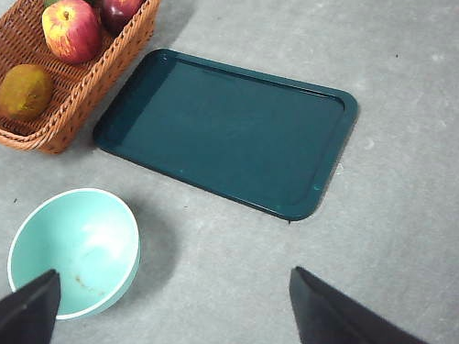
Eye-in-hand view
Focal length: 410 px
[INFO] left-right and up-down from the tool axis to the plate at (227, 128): right: 2.3 inches, down: 1.5 inches
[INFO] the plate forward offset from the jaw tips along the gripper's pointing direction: 13.5 inches
